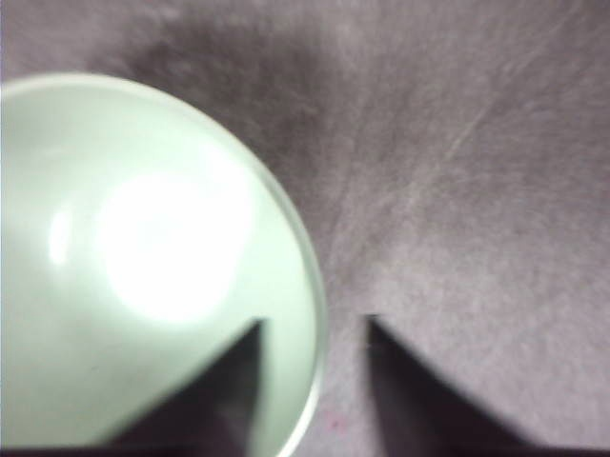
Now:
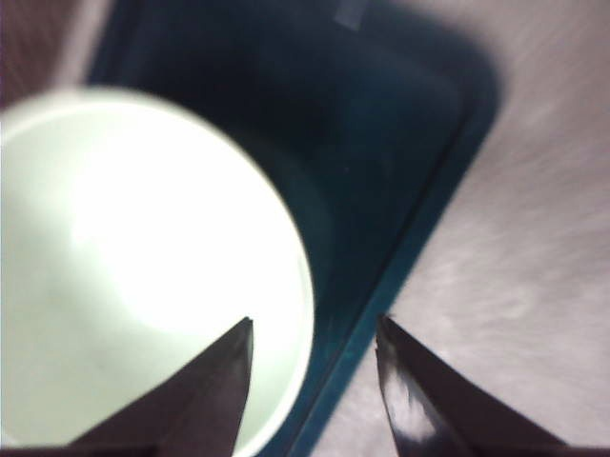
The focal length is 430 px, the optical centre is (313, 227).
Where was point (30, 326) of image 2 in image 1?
out of view
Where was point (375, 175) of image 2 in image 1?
out of view
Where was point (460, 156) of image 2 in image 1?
out of view
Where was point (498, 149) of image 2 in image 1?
out of view
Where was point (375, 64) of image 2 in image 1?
out of view
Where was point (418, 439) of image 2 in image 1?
on the gripper
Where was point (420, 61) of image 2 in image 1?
out of view
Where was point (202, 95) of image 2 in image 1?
out of view
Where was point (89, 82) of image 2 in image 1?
out of view
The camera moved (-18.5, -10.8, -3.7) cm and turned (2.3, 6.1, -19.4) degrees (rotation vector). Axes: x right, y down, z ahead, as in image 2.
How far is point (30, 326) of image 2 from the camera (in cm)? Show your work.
In image 1: out of view, so can't triangulate
Depth ~ 16.9 cm
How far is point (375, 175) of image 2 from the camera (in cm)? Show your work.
In image 1: out of view, so can't triangulate
Depth ~ 19.0 cm
